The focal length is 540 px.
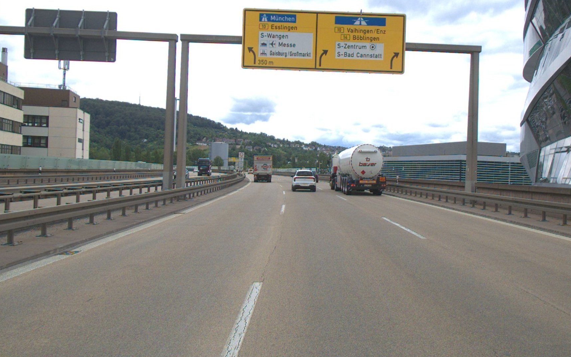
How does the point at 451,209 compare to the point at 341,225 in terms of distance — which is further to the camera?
the point at 451,209

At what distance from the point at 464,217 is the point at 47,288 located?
15022 millimetres

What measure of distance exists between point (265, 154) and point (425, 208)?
50.4 metres

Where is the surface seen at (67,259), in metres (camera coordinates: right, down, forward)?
(-3.76, 1.33, 9.30)

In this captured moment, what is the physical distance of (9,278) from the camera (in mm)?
7692

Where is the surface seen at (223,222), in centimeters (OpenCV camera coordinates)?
(-187, 126, 1614)

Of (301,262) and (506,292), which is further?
(301,262)

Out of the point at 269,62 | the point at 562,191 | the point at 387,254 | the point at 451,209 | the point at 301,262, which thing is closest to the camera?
the point at 301,262

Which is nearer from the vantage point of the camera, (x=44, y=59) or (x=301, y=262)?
(x=301, y=262)

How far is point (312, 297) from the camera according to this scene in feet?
21.5

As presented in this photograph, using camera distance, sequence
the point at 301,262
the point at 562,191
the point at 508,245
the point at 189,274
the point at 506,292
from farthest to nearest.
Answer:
the point at 562,191
the point at 508,245
the point at 301,262
the point at 189,274
the point at 506,292

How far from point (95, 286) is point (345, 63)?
2098 cm

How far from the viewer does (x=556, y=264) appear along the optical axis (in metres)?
9.16

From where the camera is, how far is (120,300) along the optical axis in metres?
6.44

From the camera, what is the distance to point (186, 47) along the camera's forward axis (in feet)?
86.8

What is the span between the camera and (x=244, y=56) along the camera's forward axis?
26228 mm

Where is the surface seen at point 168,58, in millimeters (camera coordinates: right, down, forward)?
(-5780, -5633, 26400)

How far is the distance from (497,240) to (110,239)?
8771 millimetres

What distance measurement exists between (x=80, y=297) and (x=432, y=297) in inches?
170

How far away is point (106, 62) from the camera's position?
1065 inches

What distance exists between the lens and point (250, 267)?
28.3ft

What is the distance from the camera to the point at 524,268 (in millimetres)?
8753

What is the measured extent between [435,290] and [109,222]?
10.3m
